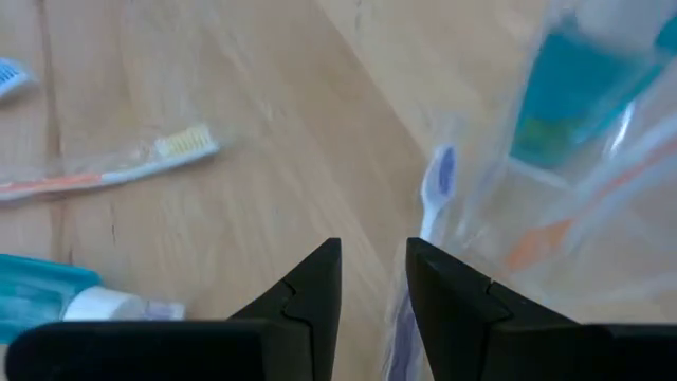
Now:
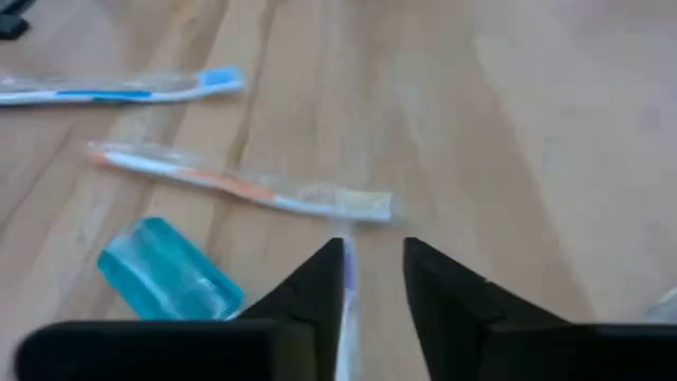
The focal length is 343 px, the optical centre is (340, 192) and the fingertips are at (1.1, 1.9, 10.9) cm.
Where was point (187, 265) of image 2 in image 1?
[25, 277]
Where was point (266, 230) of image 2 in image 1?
[107, 210]
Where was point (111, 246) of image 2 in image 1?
out of view
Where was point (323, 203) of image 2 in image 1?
[152, 161]
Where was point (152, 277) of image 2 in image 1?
out of view
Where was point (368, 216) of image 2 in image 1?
[197, 154]
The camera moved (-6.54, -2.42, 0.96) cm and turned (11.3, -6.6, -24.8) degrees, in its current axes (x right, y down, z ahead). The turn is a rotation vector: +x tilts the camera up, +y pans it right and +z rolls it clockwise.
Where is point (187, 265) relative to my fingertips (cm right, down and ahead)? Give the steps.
In image 1: (25, 277)
Lens distortion: small
Without the rotation = (25, 277) rotated by (-11.3, 6.6, 24.8) degrees = (64, 212)
Shift in x = 64 - 187 = -123 px
Pixels from centre = 64 - 340 = -276 px
Depth = (focal length * move right - pixels from centre * move ahead) / shift = (343 * (-6.54) - (-276) * 0.96) / (-123) = (-2243.22 - (-264.96)) / (-123) = -1978.26 / (-123) = 16.1 cm
Right of the camera = (x - centre x) * depth / focal length = (187 - 340) * 16.1 / 343 = -7.2 cm
Down from the camera = (y - centre y) * depth / focal length = (265 - 192) * 16.1 / 343 = 3.4 cm
Offset = (right, down, depth) - fingertips = (-7.2, 3.4, 16.1) - (1.1, 1.9, 10.9) = (-8.3, 1.5, 5.2) cm
Between the fingers? no
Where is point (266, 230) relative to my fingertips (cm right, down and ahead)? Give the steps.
In image 1: (107, 210)
Lens distortion: small
Without the rotation = (107, 210) rotated by (-11.3, 6.6, 24.8) degrees = (158, 187)
Shift in x = 158 - 266 = -108 px
Pixels from centre = 158 - 340 = -182 px
Depth = (focal length * move right - pixels from centre * move ahead) / shift = (343 * (-6.54) - (-182) * 0.96) / (-108) = (-2243.22 - (-174.72)) / (-108) = -2068.5 / (-108) = 19.2 cm
Right of the camera = (x - centre x) * depth / focal length = (266 - 340) * 19.2 / 343 = -4.1 cm
Down from the camera = (y - centre y) * depth / focal length = (230 - 192) * 19.2 / 343 = 2.1 cm
Offset = (right, down, depth) - fingertips = (-4.1, 2.1, 19.2) - (1.1, 1.9, 10.9) = (-5.2, 0.2, 8.3) cm
Between the fingers? no
